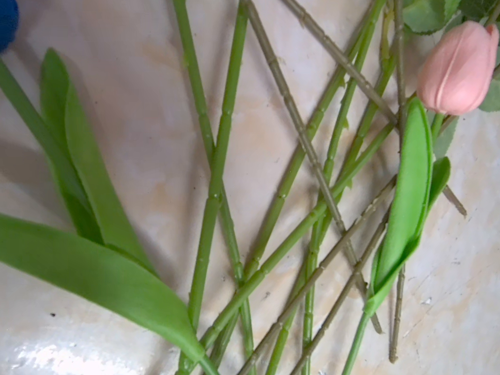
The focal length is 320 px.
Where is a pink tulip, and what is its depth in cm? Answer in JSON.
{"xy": [455, 75], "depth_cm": 16.1}
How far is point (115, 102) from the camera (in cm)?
13.0
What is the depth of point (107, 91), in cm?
12.8
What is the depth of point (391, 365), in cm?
26.0
